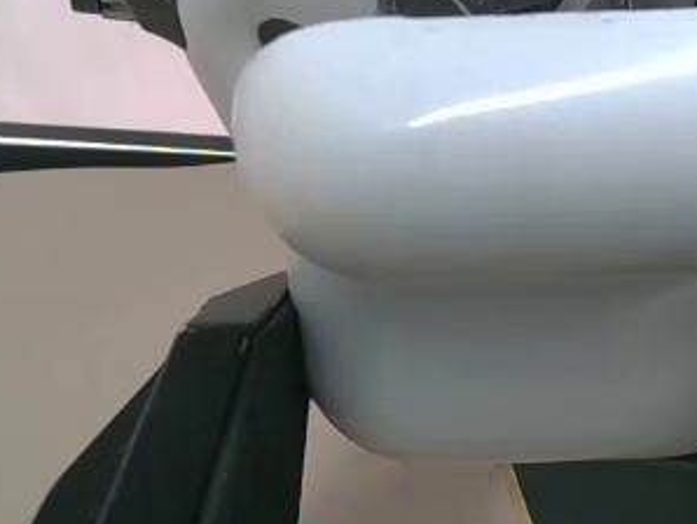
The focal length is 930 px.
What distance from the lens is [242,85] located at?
77 millimetres

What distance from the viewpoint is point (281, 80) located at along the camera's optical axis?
0.07m

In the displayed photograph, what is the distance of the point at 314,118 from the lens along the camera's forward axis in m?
0.07

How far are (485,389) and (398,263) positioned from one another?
0.02m

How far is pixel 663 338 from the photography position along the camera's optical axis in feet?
0.27

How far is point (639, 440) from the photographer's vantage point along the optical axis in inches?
3.48

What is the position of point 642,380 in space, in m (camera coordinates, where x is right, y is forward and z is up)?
(0.027, 0.084, -0.011)

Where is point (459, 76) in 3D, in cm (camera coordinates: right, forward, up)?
(0.8, 6.9, 1.4)

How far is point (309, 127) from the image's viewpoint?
0.231ft

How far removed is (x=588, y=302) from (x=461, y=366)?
14 millimetres

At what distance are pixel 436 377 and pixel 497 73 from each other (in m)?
0.03

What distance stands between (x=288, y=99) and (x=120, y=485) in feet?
0.10

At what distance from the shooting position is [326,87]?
0.232 feet

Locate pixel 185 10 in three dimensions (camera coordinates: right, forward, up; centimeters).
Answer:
(-1.5, 9.1, 2.4)

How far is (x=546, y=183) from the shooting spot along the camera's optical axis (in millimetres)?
67

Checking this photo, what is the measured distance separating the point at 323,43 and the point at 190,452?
3.3cm

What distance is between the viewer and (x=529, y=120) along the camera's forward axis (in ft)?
0.22

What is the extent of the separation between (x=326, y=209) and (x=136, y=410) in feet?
0.07
